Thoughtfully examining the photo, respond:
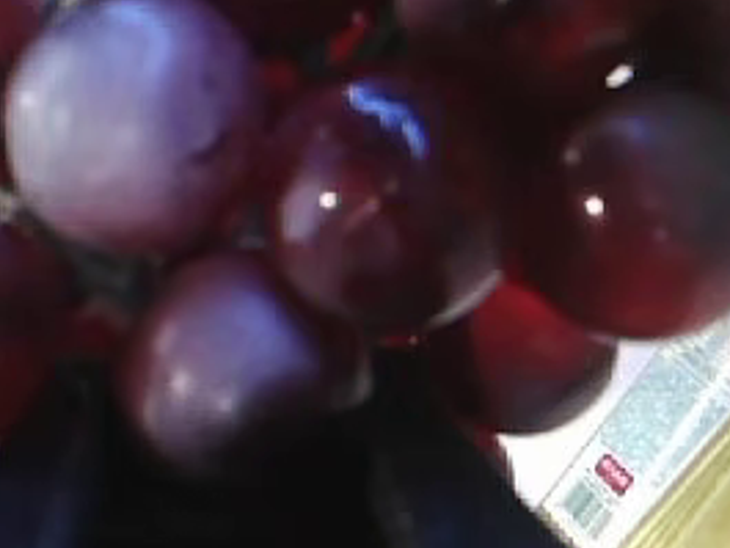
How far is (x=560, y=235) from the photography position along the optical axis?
0.104 m

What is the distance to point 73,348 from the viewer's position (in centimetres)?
10.9

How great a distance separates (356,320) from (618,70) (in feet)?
0.094

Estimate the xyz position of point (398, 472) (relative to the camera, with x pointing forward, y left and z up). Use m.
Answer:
(0.098, -0.002, -0.014)

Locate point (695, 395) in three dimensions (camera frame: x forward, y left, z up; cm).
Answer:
(51.6, -11.9, -4.3)

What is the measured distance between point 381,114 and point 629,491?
44.2 cm

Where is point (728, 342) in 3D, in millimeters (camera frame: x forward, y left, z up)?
(516, -131, -24)

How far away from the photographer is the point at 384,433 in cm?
10.3

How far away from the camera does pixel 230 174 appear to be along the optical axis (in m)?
0.099

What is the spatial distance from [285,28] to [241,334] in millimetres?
26

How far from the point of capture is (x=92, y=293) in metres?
0.109

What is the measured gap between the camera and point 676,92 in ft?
0.344

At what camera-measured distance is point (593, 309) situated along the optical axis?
0.350 feet

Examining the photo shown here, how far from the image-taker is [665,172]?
0.101m

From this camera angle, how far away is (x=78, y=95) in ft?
0.311

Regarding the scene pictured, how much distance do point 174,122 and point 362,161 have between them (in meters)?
0.014

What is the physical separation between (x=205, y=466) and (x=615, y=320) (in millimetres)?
33

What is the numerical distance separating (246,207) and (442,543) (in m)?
0.028
